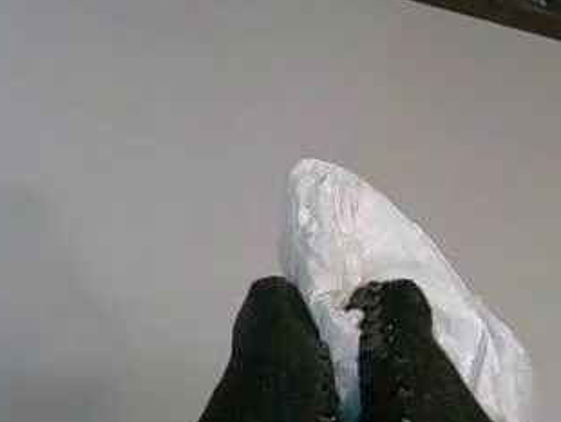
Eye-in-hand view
1. Give me the range from the camera to the crumpled white plastic wrapper at (418, 263). Answer in centimeters.
11.6
2. How far is the point at (67, 263) from me, looking through this camera in centimeters?
26.2
3. Find the distance between the point at (371, 207) and the camera. Answer in centimeters.
11.9
4. Could you estimate how far the point at (484, 328) is from the camera in centimeters?
11.6
5. So which is further, the point at (73, 232) or the point at (239, 375)?
point at (73, 232)
6. Distance of the point at (420, 247) from the lens in centimeters?
11.9
7. Estimate the camera's range to the point at (304, 312). Answer in centimeters.
8.4
